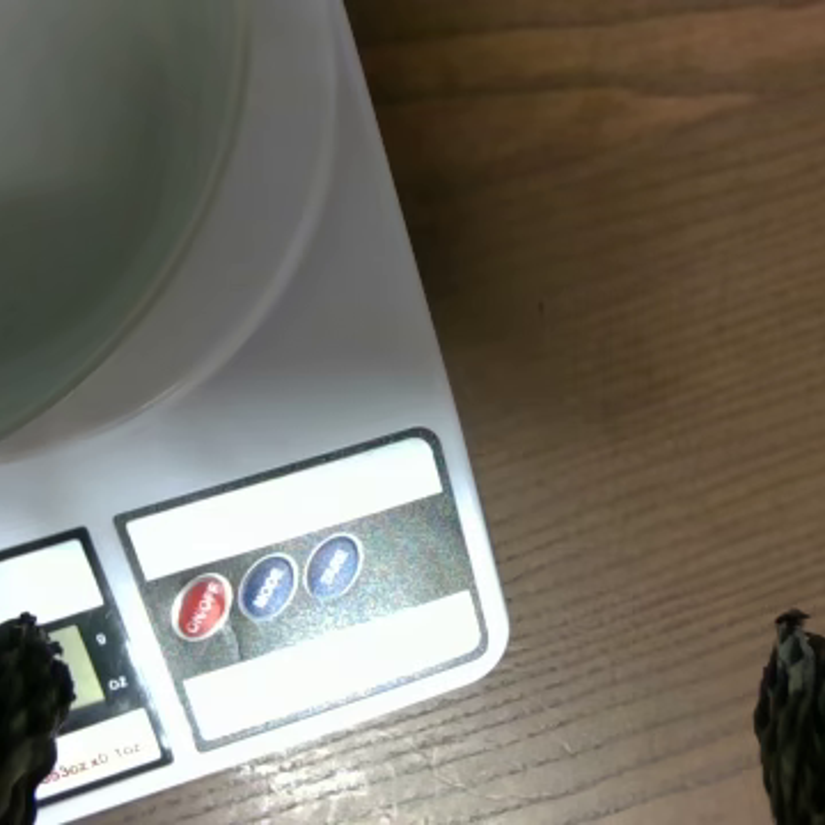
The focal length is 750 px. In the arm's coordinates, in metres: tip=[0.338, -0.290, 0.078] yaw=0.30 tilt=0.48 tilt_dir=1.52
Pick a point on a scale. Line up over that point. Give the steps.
Scale: pixel (221, 516)
Where the gripper would land: (359, 568)
Error right in the image ≈ -0.029 m
Error up in the image ≈ 0.011 m
Image right, in the arm's axes = (cos(yaw), sin(yaw)) = (cos(0.30), sin(0.30)) = (0.955, 0.296)
Image up, in the arm's axes = (-sin(yaw), cos(yaw)) = (-0.296, 0.955)
Move = error right * image right + error up * image up = -0.029 * (0.955, 0.296) + 0.011 * (-0.296, 0.955) = (-0.031, 0.002) m
Goal = tip + move = (0.338, -0.290) + (-0.031, 0.002) = (0.307, -0.288) m
Distance to move = sqrt((-0.031)^2 + 0.002^2) = 0.031 m
Lined up before moving (within 0.02 m)? 0.031 >= 0.02, so no
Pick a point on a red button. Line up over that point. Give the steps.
Red button: pixel (207, 596)
Where the gripper would land: (359, 568)
Error right in the image ≈ -0.032 m
Error up in the image ≈ -0.006 m
Image right, in the arm's axes = (cos(yaw), sin(yaw)) = (cos(0.30), sin(0.30)) = (0.955, 0.296)
Image up, in the arm's axes = (-sin(yaw), cos(yaw)) = (-0.296, 0.955)
Move = error right * image right + error up * image up = -0.032 * (0.955, 0.296) + (-0.006) * (-0.296, 0.955) = (-0.029, -0.015) m
Goal = tip + move = (0.338, -0.290) + (-0.029, -0.015) = (0.309, -0.305) m
Distance to move = sqrt((-0.029)^2 + (-0.015)^2) = 0.033 m
Lined up before moving (within 0.02 m)? 0.033 >= 0.02, so no
